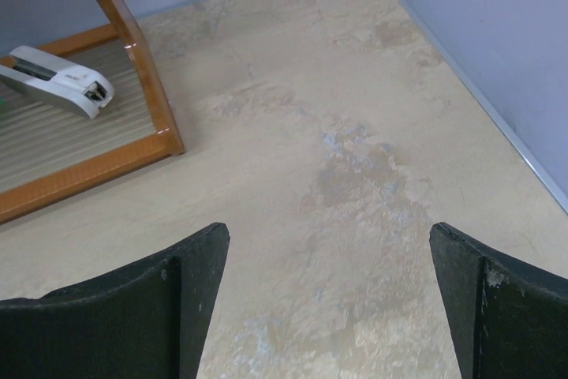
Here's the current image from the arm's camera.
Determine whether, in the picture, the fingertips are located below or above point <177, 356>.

above

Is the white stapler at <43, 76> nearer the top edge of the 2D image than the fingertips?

yes

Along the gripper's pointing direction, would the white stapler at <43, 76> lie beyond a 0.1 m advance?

yes

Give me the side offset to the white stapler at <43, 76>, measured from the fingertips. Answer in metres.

left 0.260 m

